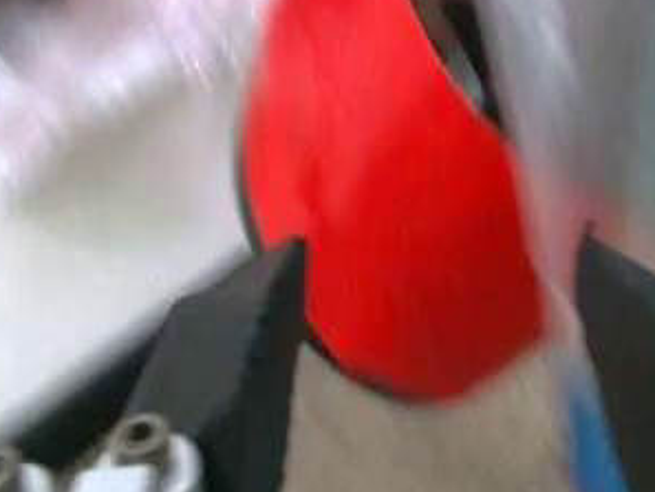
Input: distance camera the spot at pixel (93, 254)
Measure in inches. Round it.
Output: 18 inches
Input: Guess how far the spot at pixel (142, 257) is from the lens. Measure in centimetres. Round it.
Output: 49 centimetres
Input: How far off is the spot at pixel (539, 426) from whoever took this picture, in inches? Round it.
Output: 20 inches
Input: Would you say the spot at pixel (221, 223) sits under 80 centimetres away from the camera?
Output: Yes
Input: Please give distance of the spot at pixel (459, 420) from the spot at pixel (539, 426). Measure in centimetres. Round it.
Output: 6 centimetres
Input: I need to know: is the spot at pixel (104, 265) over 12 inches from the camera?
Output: Yes
